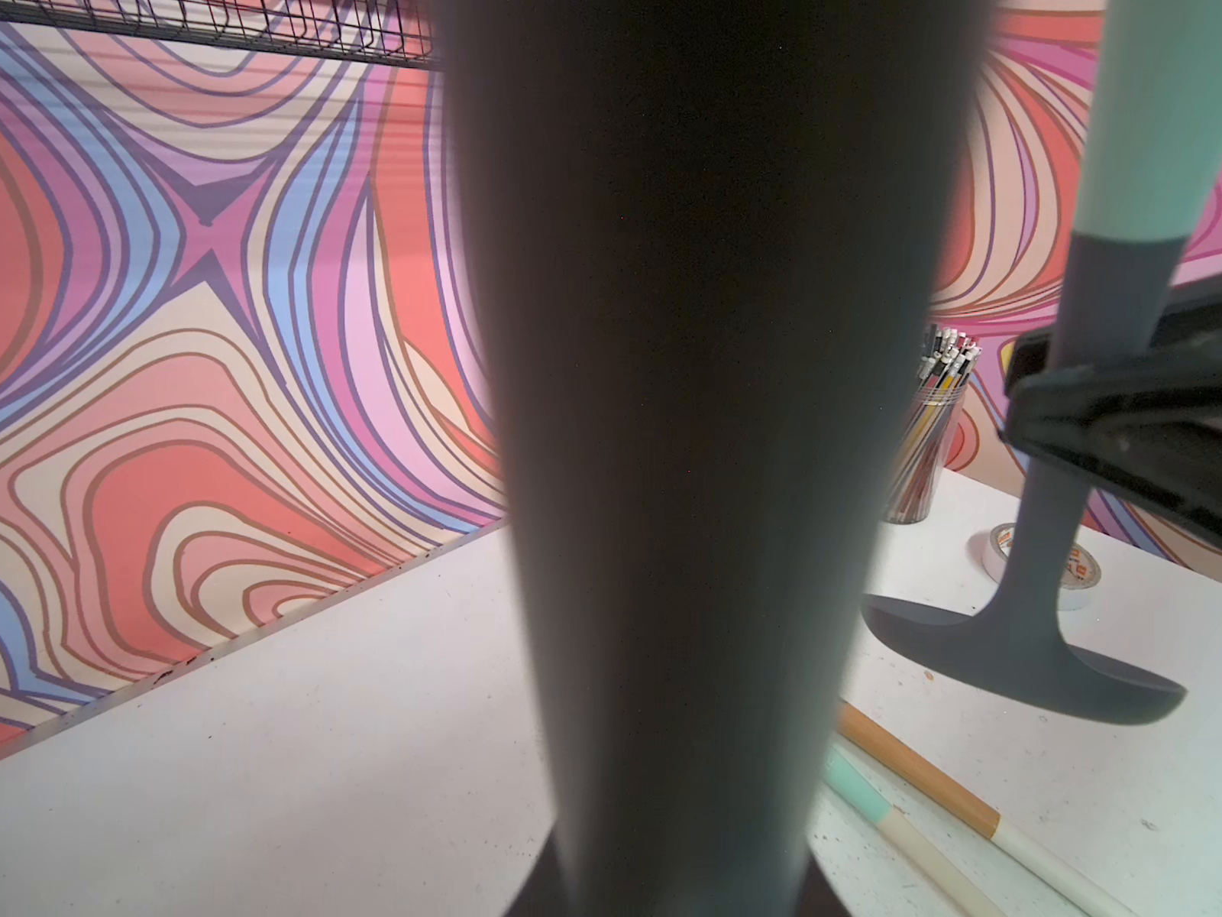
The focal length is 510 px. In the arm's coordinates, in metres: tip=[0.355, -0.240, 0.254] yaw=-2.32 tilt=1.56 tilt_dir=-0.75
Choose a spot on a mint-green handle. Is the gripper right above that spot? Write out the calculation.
Mint-green handle: pixel (1182, 52)
Going straight down, the gripper lands: below the picture
Offset right in the picture ~ 0.065 m
Offset up in the picture ~ 0.022 m
Picture right, in the arm's axes = (cos(yaw), sin(yaw)) = (cos(-2.32), sin(-2.32)) = (-0.681, -0.732)
Picture up, in the arm's axes = (-sin(yaw), cos(yaw)) = (0.732, -0.681)
Move = offset right * picture right + offset up * picture up = 0.065 * (-0.681, -0.732) + 0.022 * (0.732, -0.681) = (-0.028, -0.063) m
New position = tip + move = (0.355, -0.240) + (-0.028, -0.063) = (0.327, -0.303) m
Distance to move = sqrt((-0.028)**2 + (-0.063)**2) = 0.069 m
Lined up (within 0.02 m)? 0.069 >= 0.02, so no
